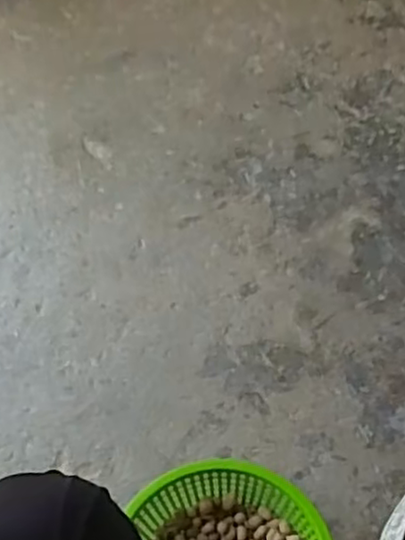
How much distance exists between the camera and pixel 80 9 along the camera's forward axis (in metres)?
1.37

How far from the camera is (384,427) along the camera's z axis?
86.3 centimetres

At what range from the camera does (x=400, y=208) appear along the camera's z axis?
106.1 centimetres

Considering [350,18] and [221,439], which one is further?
[350,18]

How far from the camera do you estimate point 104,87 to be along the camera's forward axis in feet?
4.10

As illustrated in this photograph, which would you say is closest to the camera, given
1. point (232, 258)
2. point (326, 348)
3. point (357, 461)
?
point (357, 461)

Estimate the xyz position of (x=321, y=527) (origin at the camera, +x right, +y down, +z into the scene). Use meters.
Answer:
(0.128, 0.277, 0.698)

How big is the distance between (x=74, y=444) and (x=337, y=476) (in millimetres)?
339

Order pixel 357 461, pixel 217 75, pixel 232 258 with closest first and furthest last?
pixel 357 461 < pixel 232 258 < pixel 217 75

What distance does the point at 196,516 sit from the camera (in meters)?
0.76

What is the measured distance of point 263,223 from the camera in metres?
1.06

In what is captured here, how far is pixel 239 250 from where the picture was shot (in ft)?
3.38

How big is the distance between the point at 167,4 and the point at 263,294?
0.65 meters

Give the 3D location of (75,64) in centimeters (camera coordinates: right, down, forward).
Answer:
(-21.5, -33.6, 128.3)

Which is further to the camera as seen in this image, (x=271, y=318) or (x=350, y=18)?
(x=350, y=18)

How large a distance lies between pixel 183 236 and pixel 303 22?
51.0 cm

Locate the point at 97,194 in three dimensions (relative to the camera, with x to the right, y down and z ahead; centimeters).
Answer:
(-15.9, -10.7, 110.6)

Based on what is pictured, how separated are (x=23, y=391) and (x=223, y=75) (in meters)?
0.65

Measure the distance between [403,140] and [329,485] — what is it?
59.6cm

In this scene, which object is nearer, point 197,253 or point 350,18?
point 197,253

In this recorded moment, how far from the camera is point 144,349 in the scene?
937 millimetres

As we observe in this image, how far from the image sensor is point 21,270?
3.383 ft

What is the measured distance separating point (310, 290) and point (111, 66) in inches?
22.28
